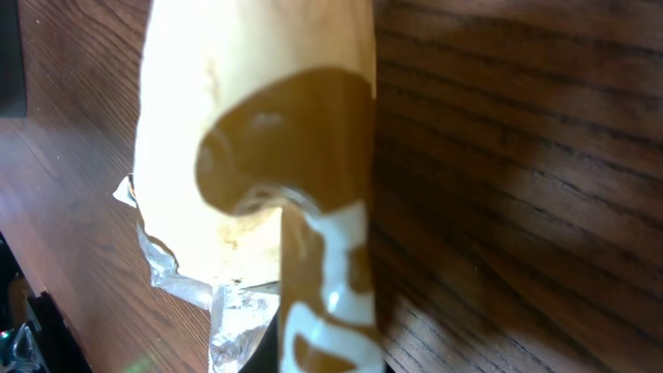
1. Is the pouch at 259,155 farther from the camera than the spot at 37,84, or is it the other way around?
spot at 37,84
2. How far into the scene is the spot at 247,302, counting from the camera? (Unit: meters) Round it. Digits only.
0.12
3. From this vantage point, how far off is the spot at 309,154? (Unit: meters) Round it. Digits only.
0.07
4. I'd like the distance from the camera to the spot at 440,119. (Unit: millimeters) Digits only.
88
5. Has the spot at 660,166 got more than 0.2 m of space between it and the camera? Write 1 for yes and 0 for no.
0
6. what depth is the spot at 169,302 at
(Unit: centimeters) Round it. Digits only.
21
